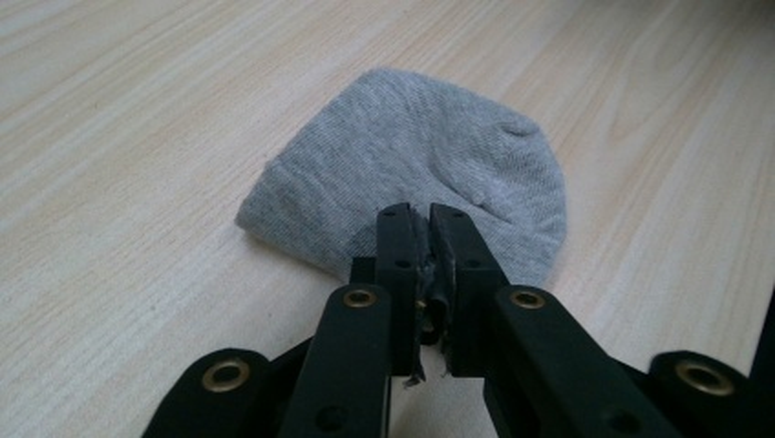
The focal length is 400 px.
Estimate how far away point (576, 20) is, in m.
0.176
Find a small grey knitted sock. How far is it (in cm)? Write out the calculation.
Pixel: (410, 141)
Endpoints: (295, 137), (556, 251)
Apparent span = √((556 - 295)² + (251 - 137)²) = 285 px
Physical span ≈ 7.0 cm
Distance = focal length · physical span / apparent span = 400 · 7.0 / 285 = 9.8 cm
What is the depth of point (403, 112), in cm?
10.2
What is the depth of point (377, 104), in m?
0.100
